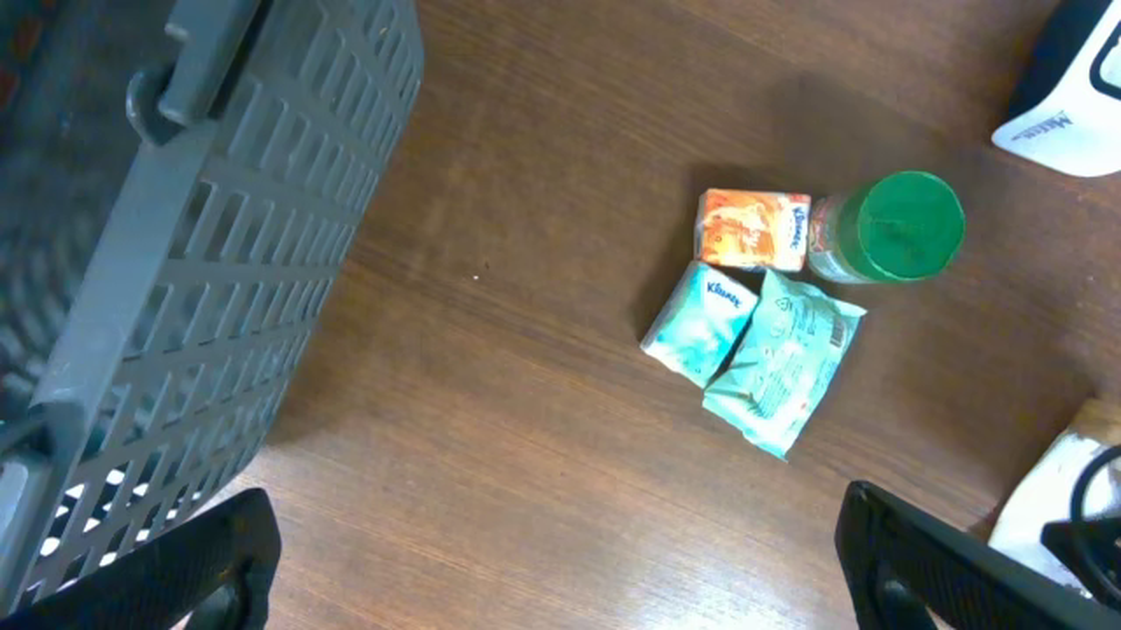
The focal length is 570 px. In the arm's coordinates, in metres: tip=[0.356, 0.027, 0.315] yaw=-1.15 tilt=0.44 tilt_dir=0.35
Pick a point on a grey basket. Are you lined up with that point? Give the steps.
Grey basket: pixel (184, 324)
Going straight down, the gripper lands at: (547, 356)
Offset right in the picture ~ -0.136 m
Offset up in the picture ~ 0.028 m
Picture right, in the arm's axes = (cos(yaw), sin(yaw)) = (cos(-1.15), sin(-1.15)) = (0.408, -0.913)
Picture up, in the arm's axes = (-sin(yaw), cos(yaw)) = (0.913, 0.408)
Move = offset right * picture right + offset up * picture up = -0.136 * (0.408, -0.913) + 0.028 * (0.913, 0.408) = (-0.030, 0.136) m
Target = tip + move = (0.356, 0.027) + (-0.030, 0.136) = (0.326, 0.163) m
Distance to move = sqrt((-0.030)**2 + 0.136**2) = 0.139 m
Lined up (within 0.02 m)? 0.139 >= 0.02, so no
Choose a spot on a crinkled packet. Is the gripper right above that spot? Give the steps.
Crinkled packet: pixel (764, 394)
Going straight down, the gripper lands at: (547, 356)
Offset right in the picture ~ 0.147 m
Offset up in the picture ~ -0.022 m
Picture right, in the arm's axes = (cos(yaw), sin(yaw)) = (cos(-1.15), sin(-1.15)) = (0.408, -0.913)
Picture up, in the arm's axes = (-sin(yaw), cos(yaw)) = (0.913, 0.408)
Move = offset right * picture right + offset up * picture up = 0.147 * (0.408, -0.913) + (-0.022) * (0.913, 0.408) = (0.040, -0.143) m
Target = tip + move = (0.356, 0.027) + (0.040, -0.143) = (0.396, -0.116) m
Distance to move = sqrt(0.040**2 + (-0.143)**2) = 0.148 m
Lined up (within 0.02 m)? 0.148 >= 0.02, so no
